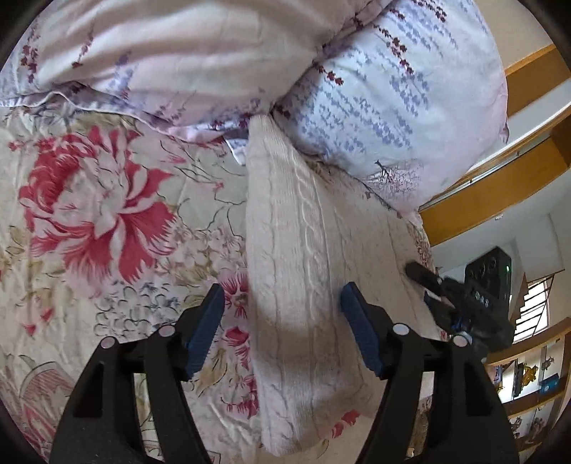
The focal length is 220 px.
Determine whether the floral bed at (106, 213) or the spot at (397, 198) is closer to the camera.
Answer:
The floral bed at (106, 213)
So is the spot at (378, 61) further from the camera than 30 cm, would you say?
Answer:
No
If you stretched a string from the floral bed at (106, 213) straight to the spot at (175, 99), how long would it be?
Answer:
9.0 cm
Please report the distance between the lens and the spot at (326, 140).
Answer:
23.2 cm
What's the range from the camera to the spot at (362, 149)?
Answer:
25.1 cm
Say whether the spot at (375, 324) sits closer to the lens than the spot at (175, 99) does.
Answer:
Yes
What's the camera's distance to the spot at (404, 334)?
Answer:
7.0 cm
